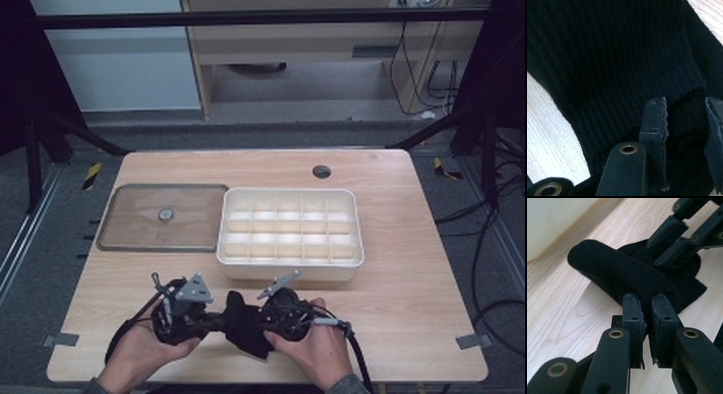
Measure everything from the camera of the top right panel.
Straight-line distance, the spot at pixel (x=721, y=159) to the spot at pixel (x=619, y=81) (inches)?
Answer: Roughly 2.2 in
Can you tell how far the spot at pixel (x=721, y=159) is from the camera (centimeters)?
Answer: Roughly 6.4 cm
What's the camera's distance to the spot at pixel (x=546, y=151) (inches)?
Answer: Roughly 5.7 in
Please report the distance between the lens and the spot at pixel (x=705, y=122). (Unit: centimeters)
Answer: Roughly 8.8 cm
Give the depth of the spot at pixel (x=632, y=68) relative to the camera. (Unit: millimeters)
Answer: Roughly 100 mm
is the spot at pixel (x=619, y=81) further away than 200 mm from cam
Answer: No
